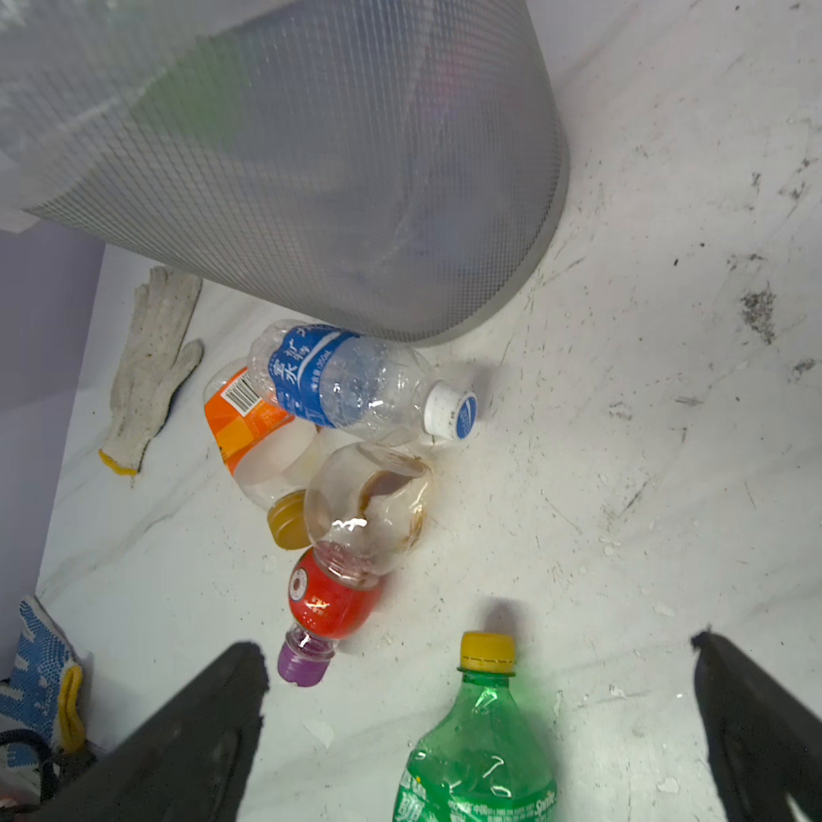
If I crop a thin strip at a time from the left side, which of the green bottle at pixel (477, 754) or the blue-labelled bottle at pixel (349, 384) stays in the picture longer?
The green bottle.
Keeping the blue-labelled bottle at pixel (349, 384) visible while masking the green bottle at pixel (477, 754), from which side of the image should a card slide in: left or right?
Right.
